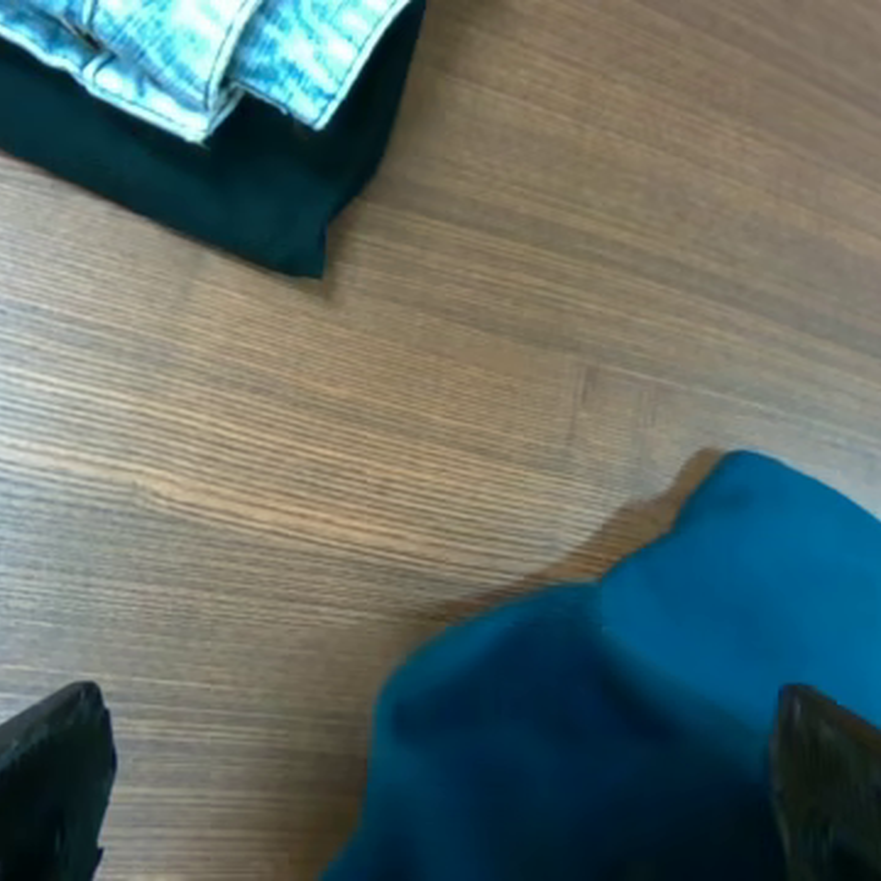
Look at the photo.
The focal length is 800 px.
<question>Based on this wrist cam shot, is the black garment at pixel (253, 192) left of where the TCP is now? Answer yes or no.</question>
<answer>yes</answer>
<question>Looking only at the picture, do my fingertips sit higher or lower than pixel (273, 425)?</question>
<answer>In the picture, the fingertips appear lower than pixel (273, 425).</answer>
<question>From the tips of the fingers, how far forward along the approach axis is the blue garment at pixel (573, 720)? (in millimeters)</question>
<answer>165 mm.</answer>
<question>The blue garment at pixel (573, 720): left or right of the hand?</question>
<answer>Hmm, right.</answer>
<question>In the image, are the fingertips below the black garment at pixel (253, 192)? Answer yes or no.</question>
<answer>Yes.</answer>
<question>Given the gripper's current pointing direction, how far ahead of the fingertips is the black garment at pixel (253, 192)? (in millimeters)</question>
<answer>219 mm along the approach axis.</answer>
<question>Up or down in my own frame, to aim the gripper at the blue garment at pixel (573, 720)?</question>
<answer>Move the gripper down.</answer>
